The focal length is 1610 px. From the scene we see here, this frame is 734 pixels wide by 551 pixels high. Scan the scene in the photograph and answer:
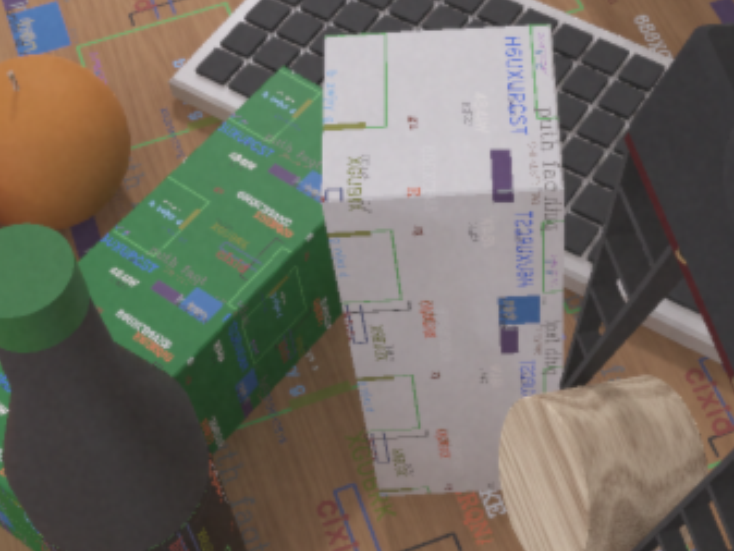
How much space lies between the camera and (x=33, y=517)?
499 mm

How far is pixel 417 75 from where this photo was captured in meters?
0.502

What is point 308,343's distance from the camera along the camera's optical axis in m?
0.676

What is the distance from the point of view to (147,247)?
63.5cm

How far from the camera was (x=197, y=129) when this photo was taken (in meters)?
0.755

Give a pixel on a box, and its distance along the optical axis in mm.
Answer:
[445, 240], 495 mm

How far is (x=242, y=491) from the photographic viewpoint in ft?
2.121

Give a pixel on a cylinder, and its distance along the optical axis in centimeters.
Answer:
(597, 469), 41.4 centimeters

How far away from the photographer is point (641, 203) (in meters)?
0.403

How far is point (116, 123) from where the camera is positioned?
0.698m

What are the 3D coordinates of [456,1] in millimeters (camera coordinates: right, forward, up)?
(42, 763, 130)
